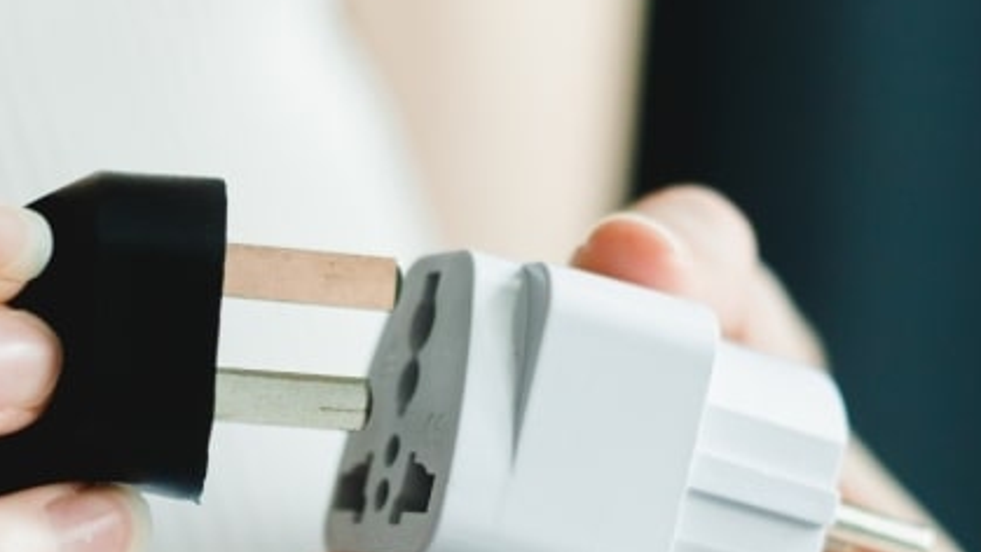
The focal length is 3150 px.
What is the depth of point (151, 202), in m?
0.306
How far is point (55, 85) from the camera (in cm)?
45.9
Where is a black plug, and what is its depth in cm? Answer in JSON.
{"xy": [151, 345], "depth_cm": 30.6}
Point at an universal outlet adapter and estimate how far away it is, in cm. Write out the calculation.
Location: (593, 452)
Opposite edges: (368, 391), (930, 534)
Size in the image = sqrt((930 - 368)**2 + (534 - 391)**2) = 580 px
Physical size ~ 6.0 cm
Depth = focal length * physical size / size in the image = 3150 * 6.0 / 580 = 32.6 cm
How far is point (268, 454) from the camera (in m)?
0.455
